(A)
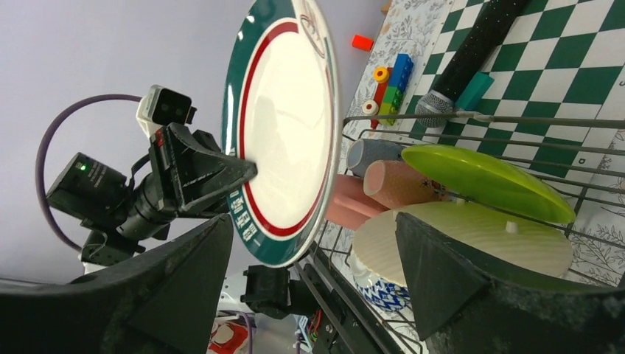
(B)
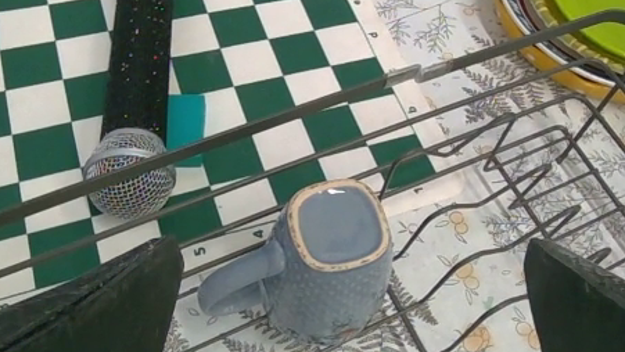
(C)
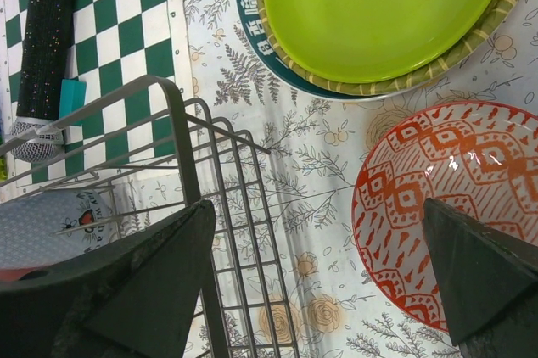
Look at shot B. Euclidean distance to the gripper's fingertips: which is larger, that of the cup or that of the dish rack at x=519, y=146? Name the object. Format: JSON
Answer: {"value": "dish rack"}
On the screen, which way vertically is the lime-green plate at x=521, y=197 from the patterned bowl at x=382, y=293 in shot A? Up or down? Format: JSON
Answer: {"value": "up"}
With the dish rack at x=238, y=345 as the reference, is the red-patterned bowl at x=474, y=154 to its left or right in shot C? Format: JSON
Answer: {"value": "right"}
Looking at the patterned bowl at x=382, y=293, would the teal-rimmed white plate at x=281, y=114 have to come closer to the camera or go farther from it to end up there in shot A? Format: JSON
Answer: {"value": "farther"}
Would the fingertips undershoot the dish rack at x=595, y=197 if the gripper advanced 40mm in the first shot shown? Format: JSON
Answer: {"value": true}
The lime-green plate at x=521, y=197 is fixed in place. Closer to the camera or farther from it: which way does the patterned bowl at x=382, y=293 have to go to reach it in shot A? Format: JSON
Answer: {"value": "closer"}
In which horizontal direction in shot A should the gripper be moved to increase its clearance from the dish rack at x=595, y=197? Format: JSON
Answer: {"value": "left"}
